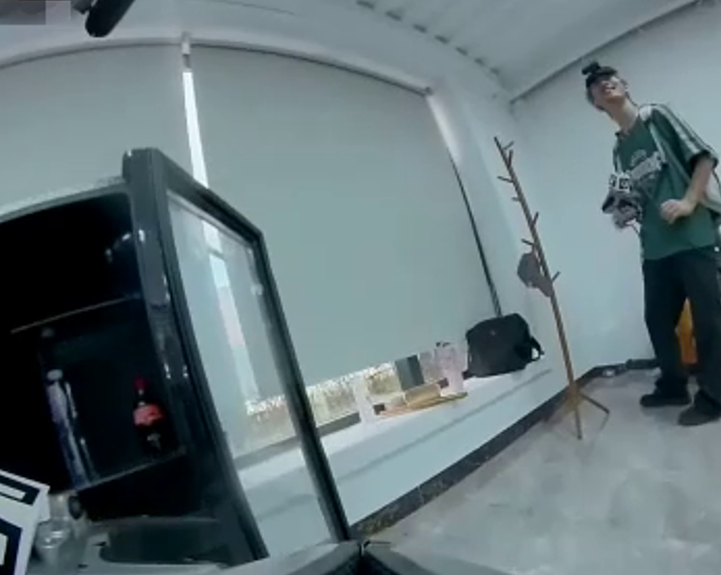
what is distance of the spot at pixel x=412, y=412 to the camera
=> ~1.274 meters.
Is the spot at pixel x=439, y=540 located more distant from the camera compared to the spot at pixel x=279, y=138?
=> Nope.
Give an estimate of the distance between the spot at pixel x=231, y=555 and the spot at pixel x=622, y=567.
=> ~0.895 meters.
